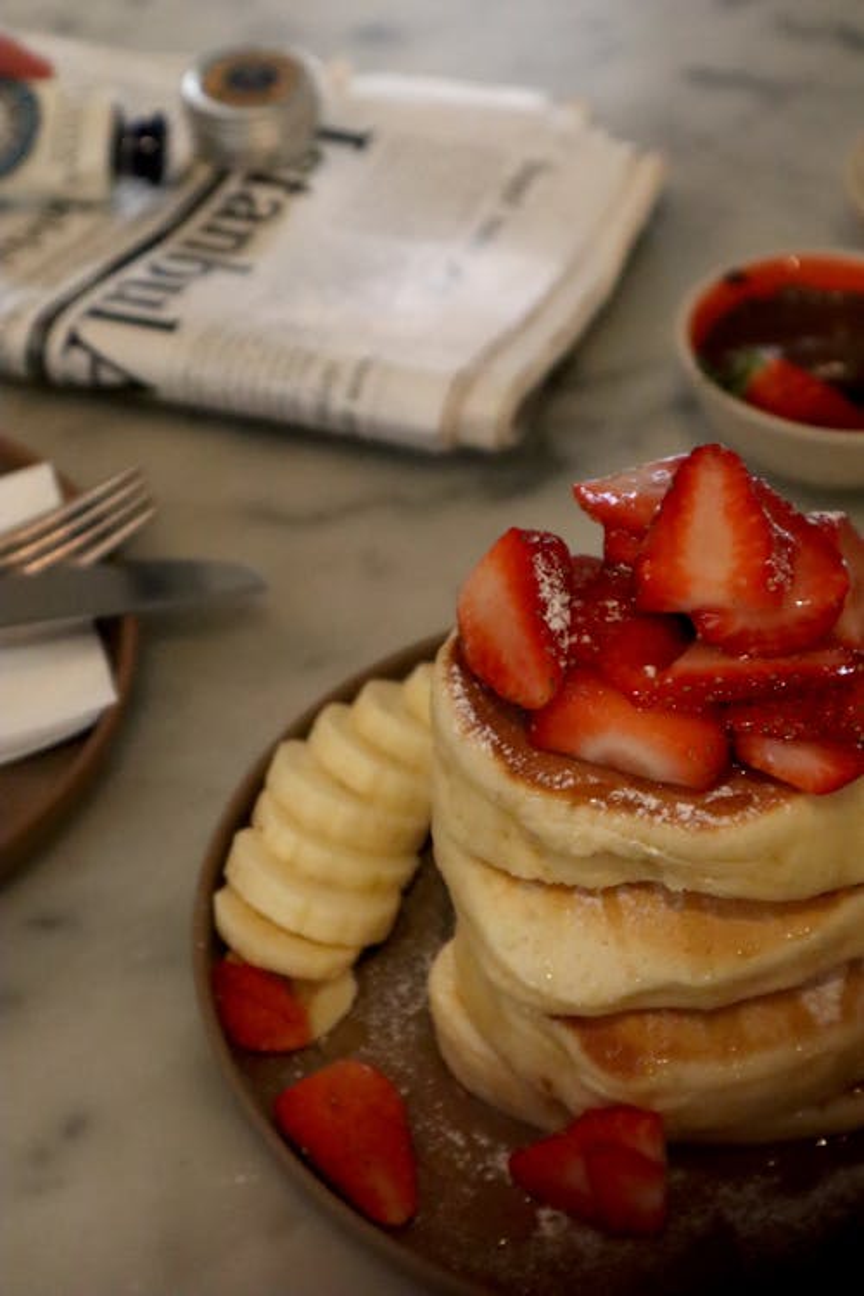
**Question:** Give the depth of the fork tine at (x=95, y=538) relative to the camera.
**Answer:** Somewhere near 53.6 cm.

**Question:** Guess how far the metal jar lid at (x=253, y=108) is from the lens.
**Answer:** That's 65.8 cm.

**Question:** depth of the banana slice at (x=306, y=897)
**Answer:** It's roughly 44.6 cm from the lens.

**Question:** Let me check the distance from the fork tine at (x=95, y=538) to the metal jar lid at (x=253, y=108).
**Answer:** Around 17.4 cm, point to point.

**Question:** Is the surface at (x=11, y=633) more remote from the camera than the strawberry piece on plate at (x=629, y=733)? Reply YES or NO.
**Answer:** YES

